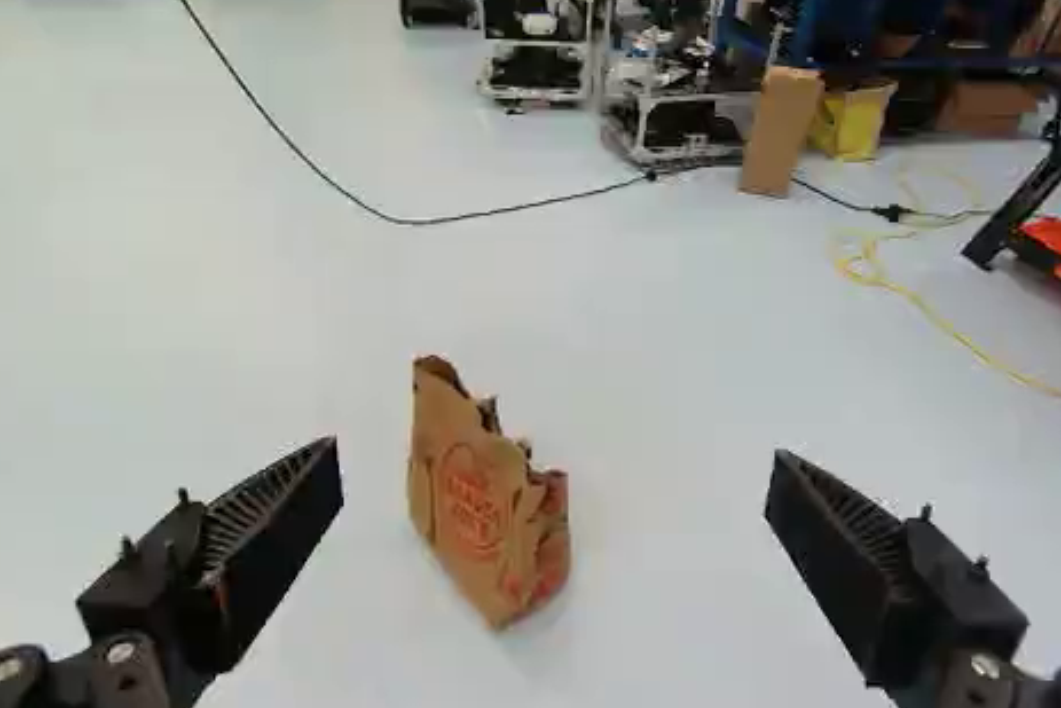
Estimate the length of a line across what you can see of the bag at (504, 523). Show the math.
Actual size ≈ 39.8 cm
Edge pixels: (413, 417), (559, 587)
Size in pixels = √((559 - 413)² + (587 - 417)²) = 224 px
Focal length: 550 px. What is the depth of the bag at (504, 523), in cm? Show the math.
Depth = focal length × actual size / size in pixels = 550 × 39.8 / 224 = 97.7 cm
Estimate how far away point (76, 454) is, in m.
1.173
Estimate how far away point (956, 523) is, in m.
1.091
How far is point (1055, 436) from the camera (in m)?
1.271
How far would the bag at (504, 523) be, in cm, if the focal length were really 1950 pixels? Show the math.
Depth = focal length × actual size / size in pixels = 1950 × 39.8 / 224 = 346.5 cm
